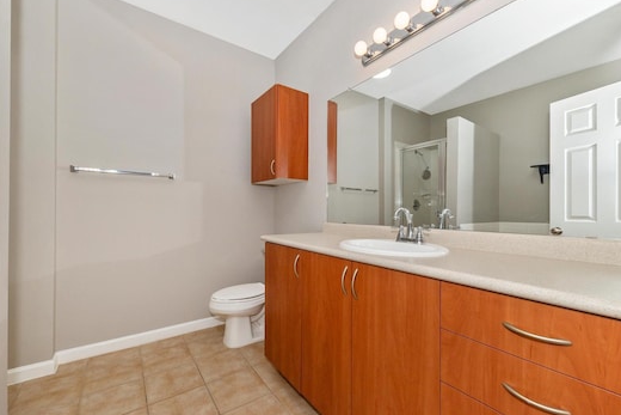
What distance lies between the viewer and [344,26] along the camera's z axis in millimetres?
1841

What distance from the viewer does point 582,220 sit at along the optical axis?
86 cm

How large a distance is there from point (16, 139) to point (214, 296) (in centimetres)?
154

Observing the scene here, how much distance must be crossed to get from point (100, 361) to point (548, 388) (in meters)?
2.40

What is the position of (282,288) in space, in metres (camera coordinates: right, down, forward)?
(-0.16, 0.47, 1.47)

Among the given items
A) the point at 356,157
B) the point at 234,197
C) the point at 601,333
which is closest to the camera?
the point at 601,333

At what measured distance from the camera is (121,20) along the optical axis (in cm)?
197

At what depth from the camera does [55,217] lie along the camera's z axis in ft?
5.72

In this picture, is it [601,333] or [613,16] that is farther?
[613,16]

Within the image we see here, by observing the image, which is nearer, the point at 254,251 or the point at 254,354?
the point at 254,354

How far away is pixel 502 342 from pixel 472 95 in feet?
3.46

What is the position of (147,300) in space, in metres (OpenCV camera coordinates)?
(-1.27, 0.73, 2.04)

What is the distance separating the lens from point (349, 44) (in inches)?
71.3

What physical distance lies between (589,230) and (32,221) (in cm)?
280

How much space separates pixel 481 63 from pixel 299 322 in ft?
4.91

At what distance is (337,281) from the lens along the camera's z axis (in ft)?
3.51

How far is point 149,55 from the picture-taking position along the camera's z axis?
2.06 meters

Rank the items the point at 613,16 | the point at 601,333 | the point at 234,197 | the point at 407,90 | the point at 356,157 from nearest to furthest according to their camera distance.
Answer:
1. the point at 601,333
2. the point at 613,16
3. the point at 407,90
4. the point at 356,157
5. the point at 234,197

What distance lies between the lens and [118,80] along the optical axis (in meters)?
1.95

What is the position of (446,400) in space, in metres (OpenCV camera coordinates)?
(0.39, 0.55, 0.72)

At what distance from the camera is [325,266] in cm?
113

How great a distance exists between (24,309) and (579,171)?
2903mm

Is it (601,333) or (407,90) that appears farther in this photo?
(407,90)
